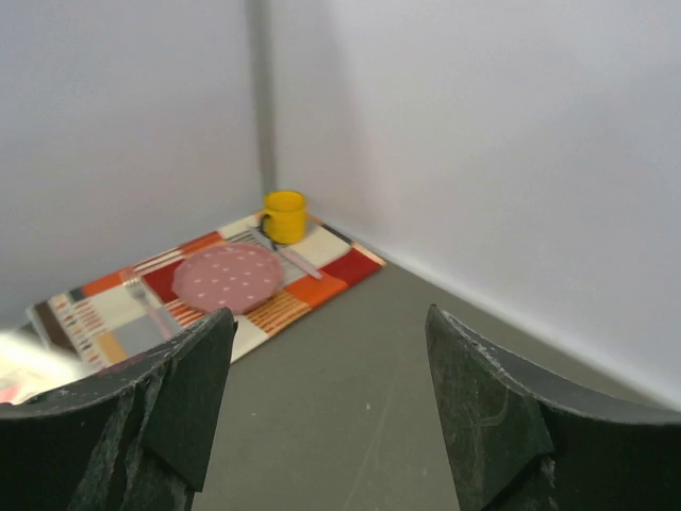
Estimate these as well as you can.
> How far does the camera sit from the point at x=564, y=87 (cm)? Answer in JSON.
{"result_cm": 55.3}
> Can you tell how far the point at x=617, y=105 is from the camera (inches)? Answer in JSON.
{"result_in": 20.6}
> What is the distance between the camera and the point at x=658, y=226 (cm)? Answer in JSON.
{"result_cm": 55.4}
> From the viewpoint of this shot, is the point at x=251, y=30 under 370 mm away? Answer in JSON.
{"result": false}
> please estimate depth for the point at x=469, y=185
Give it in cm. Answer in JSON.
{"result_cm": 70.9}
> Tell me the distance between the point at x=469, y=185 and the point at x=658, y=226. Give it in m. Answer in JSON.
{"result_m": 0.271}
